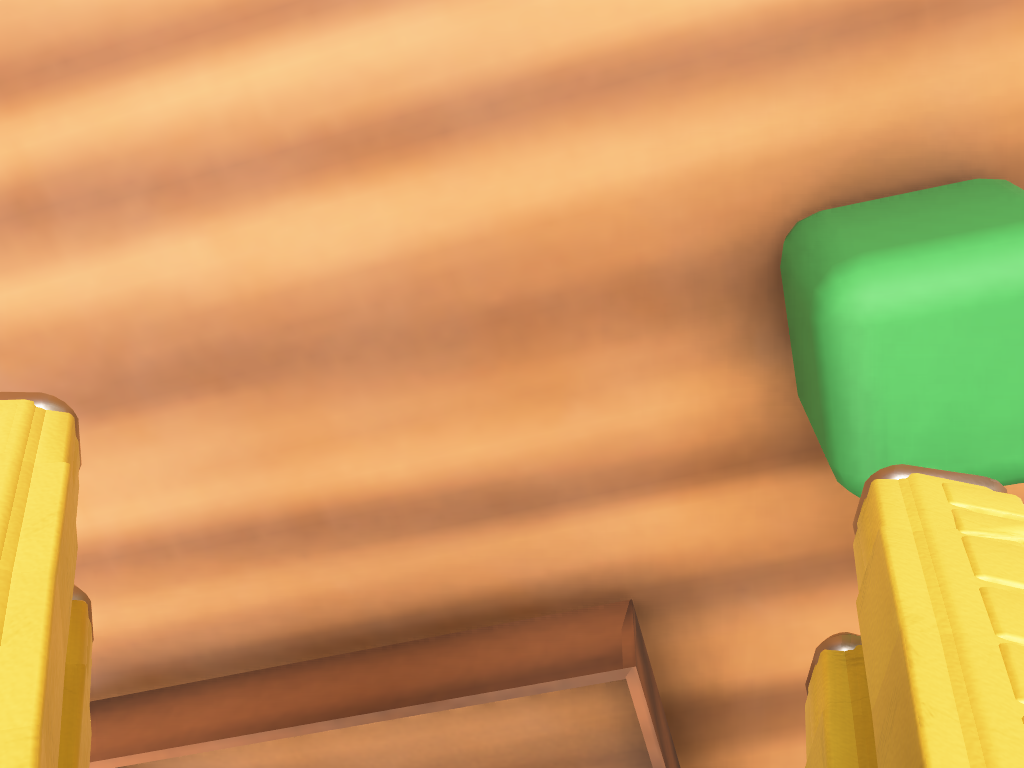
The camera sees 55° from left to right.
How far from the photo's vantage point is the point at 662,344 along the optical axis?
0.737ft

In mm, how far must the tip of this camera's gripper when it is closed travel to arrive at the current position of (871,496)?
57

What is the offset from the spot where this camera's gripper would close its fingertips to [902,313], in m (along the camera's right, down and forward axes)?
(0.072, -0.039, 0.022)

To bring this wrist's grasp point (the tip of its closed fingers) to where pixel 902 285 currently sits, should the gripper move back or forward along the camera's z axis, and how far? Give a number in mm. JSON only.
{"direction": "forward", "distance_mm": 21}

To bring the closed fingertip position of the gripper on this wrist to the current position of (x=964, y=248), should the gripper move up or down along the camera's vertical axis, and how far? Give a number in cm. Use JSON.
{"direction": "up", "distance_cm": 4.9}

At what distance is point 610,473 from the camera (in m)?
0.24

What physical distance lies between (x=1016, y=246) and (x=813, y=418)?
2.00 inches

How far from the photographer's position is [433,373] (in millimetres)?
232

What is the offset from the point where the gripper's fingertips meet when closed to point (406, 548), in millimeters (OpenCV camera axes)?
(-21, 16, 108)

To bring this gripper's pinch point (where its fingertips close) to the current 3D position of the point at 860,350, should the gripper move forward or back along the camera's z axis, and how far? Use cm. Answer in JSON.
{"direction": "forward", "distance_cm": 2.6}

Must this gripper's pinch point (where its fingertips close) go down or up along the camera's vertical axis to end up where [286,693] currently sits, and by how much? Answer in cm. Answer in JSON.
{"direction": "down", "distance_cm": 5.5}

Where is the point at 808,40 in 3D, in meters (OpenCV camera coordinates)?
(0.059, -0.068, 0.196)

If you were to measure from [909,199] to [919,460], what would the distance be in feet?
0.17

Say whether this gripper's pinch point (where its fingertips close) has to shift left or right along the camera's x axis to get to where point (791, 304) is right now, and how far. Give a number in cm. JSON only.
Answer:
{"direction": "right", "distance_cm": 6.2}

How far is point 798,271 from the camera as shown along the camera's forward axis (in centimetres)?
18.8

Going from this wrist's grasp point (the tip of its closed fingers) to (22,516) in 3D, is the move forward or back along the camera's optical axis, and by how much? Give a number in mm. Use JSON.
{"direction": "back", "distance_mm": 39}

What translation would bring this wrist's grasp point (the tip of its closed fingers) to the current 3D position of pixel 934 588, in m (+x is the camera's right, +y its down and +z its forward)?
(0.054, -0.003, -0.032)

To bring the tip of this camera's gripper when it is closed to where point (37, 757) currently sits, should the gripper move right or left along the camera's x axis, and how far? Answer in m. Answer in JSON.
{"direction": "left", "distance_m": 0.031}

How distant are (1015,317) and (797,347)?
1.78 inches

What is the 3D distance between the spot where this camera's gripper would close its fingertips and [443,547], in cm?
10.9
